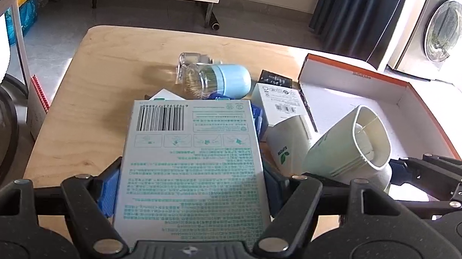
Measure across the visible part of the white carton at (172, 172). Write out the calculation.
True size ~ 6.7 cm
Edge pixels: (120, 172), (262, 174)
Size in pixels = sqrt((262 - 120)**2 + (174 - 172)**2) = 142 px
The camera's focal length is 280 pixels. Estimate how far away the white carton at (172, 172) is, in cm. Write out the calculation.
Distance = focal length * true size / size in pixels = 280 * 6.7 / 142 = 13.2 cm
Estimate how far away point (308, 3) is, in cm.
166.7
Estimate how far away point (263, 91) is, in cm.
32.7
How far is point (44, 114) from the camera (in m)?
0.563
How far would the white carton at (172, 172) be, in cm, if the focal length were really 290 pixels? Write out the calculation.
Distance = focal length * true size / size in pixels = 290 * 6.7 / 142 = 13.7 cm
